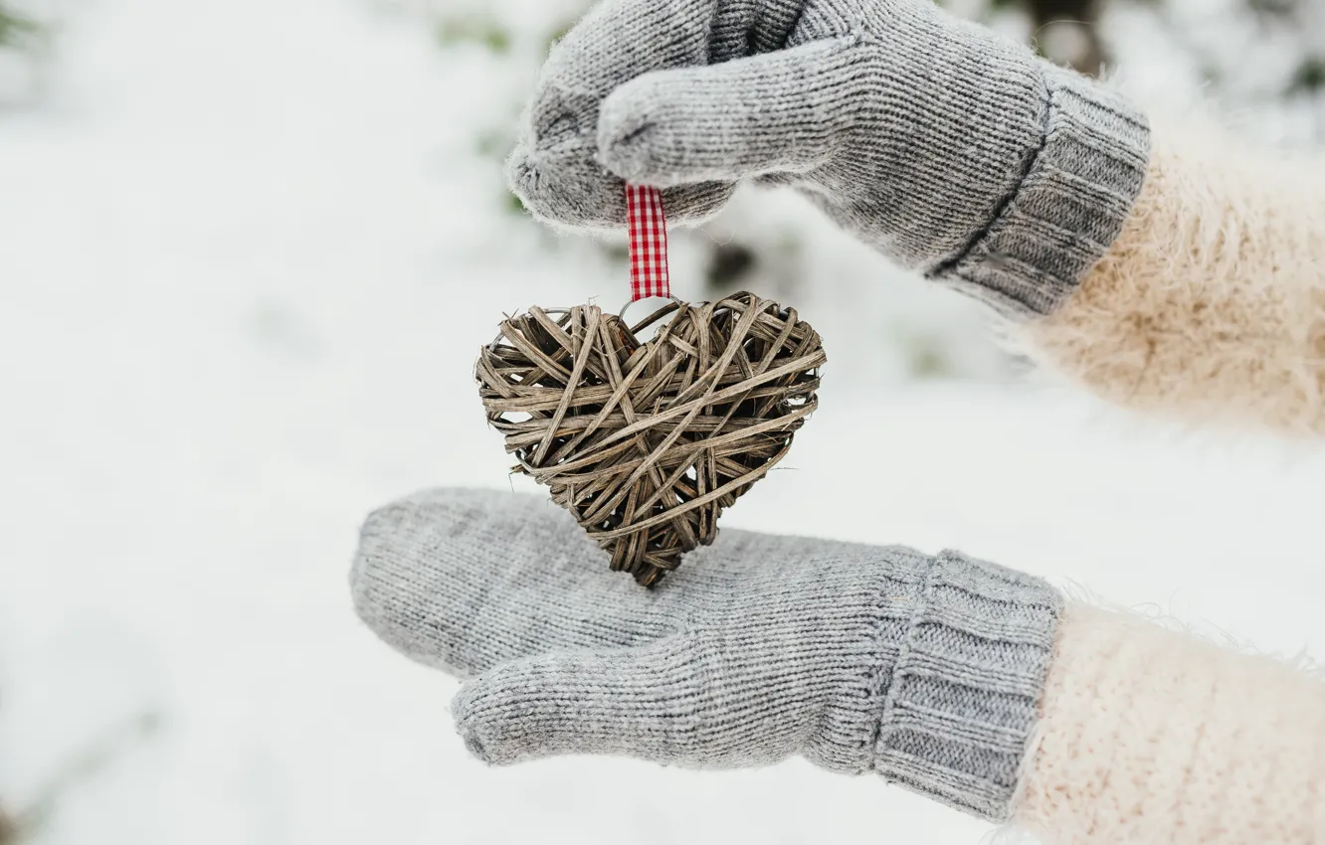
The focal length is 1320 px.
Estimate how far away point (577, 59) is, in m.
0.448
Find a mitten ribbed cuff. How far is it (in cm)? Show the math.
Pixel: (968, 685)
Endpoints: (944, 801), (994, 566)
Size in the image = √((994 - 944)² + (801 - 566)²) = 240 px
Actual size ≈ 8.4 cm
Distance from the camera = focal length × actual size / size in the image = 1320 × 8.4 / 240 = 46.2 cm
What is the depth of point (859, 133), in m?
0.470
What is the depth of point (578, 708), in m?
0.468
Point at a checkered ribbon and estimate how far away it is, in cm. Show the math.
Pixel: (647, 243)
Endpoints: (642, 186), (651, 295)
Size in the image = √((651 - 642)² + (295 - 186)²) = 109 px
Actual size ≈ 3.9 cm
Distance from the camera = focal length × actual size / size in the image = 1320 × 3.9 / 109 = 47.2 cm
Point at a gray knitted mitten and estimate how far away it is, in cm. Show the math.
Pixel: (717, 649)
Endpoints: (356, 596), (1041, 692)
Size in the image = √((1041 - 356)² + (692 - 596)²) = 692 px
Actual size ≈ 24.9 cm
Distance from the camera = focal length × actual size / size in the image = 1320 × 24.9 / 692 = 47.5 cm
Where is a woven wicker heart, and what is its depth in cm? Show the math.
Pixel: (653, 415)
Endpoints: (493, 425), (814, 397)
Size in the image = √((814 - 493)² + (425 - 397)²) = 322 px
Actual size ≈ 11.4 cm
Distance from the camera = focal length × actual size / size in the image = 1320 × 11.4 / 322 = 46.7 cm
